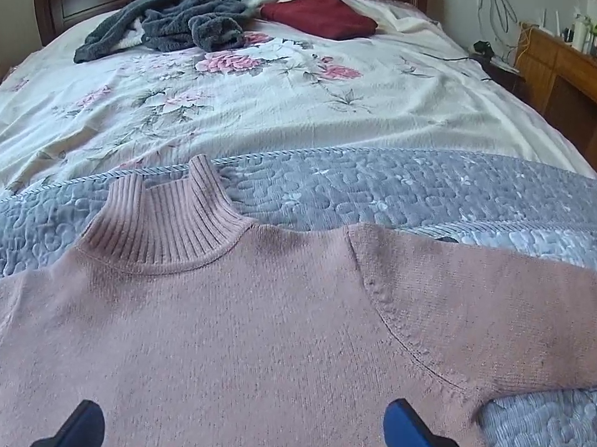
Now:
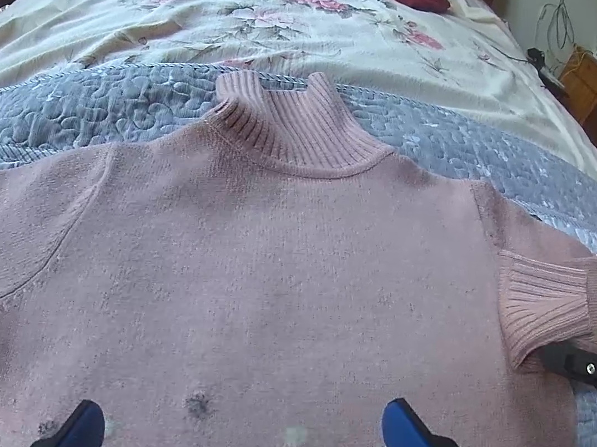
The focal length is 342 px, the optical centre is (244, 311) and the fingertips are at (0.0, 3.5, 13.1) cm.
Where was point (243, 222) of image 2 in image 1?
[114, 328]
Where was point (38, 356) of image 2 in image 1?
out of view
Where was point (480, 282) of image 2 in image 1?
[350, 342]
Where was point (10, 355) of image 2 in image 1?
out of view
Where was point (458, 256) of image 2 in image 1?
[323, 319]
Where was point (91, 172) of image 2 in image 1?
[10, 299]
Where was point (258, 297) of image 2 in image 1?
[115, 396]
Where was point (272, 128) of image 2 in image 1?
[139, 234]
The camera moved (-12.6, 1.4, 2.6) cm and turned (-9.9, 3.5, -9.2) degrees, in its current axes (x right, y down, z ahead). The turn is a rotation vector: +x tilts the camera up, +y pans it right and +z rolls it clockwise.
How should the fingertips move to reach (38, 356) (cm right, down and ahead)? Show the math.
Same point in image 1: out of view, so can't triangulate
Depth ≈ 17.4 cm
Right of the camera ≈ -12.2 cm
Down from the camera ≈ 2.7 cm
From the fingertips = (right, down, depth) − fingertips = (-12.2, 2.7, 17.4) − (0.0, 3.5, 13.1) = (-12.2, -0.8, 4.3) cm
Between the fingers? no
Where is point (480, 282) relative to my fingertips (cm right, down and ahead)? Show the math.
Same point in image 1: (350, 342)
Lens distortion: too large to triangulate
Depth ≈ 22.3 cm
Right of the camera ≈ 18.6 cm
Down from the camera ≈ -2.2 cm
From the fingertips = (right, down, depth) − fingertips = (18.6, -2.2, 22.3) − (0.0, 3.5, 13.1) = (18.6, -5.7, 9.2) cm
Between the fingers? no
